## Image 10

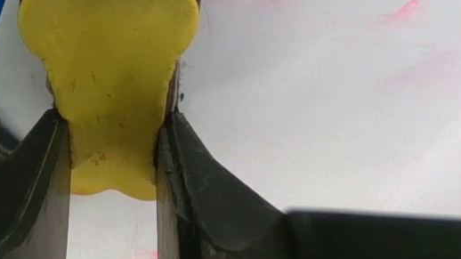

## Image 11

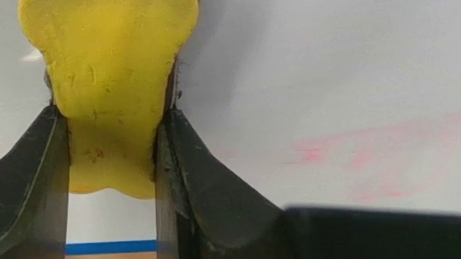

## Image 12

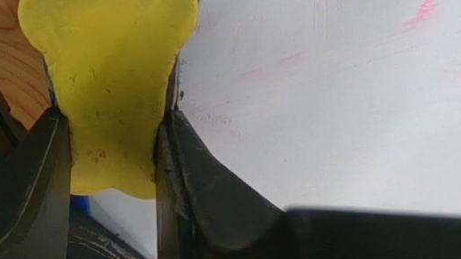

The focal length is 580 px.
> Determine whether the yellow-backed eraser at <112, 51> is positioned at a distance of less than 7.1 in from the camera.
yes
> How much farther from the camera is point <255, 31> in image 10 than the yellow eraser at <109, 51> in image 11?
1.4 in
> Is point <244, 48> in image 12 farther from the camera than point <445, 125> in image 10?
no
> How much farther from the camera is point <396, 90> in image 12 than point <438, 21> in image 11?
1.2 in
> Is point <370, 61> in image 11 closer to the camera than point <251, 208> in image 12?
no
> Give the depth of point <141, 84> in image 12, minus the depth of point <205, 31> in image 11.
-1.2 in
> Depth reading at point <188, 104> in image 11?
about 6.7 in
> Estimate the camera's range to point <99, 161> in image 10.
about 5.4 in
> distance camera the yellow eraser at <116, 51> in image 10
about 4.6 in
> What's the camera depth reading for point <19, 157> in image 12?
about 4.1 in
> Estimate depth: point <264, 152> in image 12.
about 7.5 in
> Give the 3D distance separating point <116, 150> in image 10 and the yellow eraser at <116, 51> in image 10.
about 1.2 in
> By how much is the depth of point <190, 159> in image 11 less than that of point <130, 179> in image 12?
1.2 in
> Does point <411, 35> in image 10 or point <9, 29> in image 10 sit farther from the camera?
point <411, 35> in image 10
